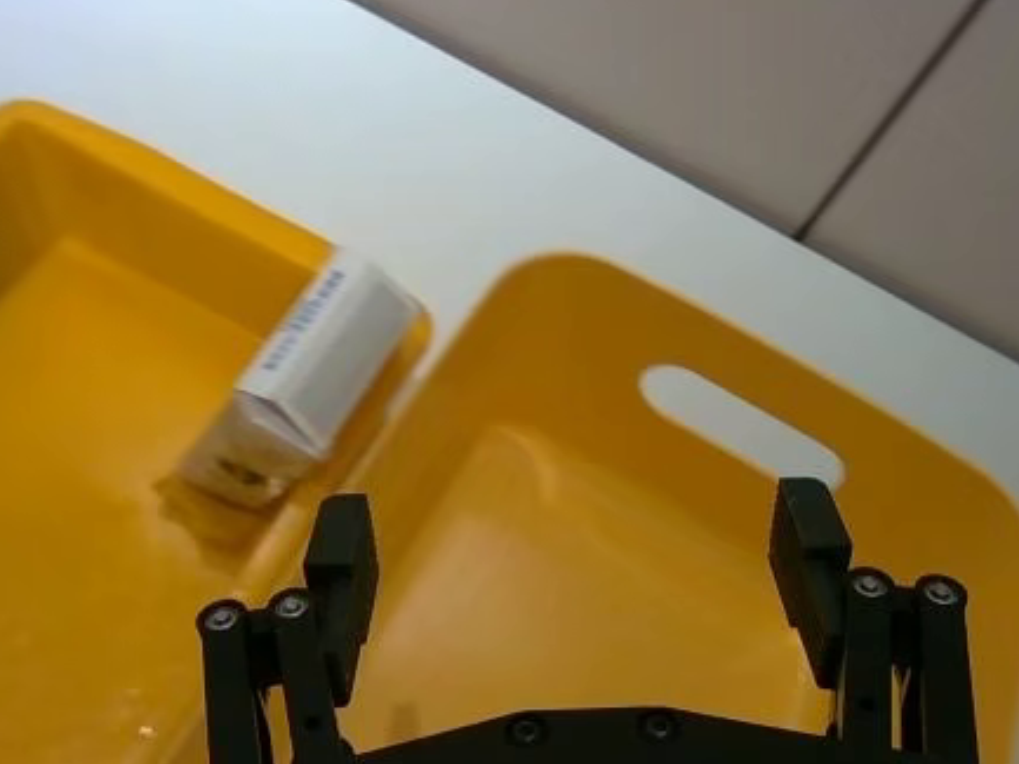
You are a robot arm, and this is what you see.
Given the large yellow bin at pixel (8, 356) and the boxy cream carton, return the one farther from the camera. The large yellow bin
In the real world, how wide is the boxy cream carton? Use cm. About 3.2 centimetres
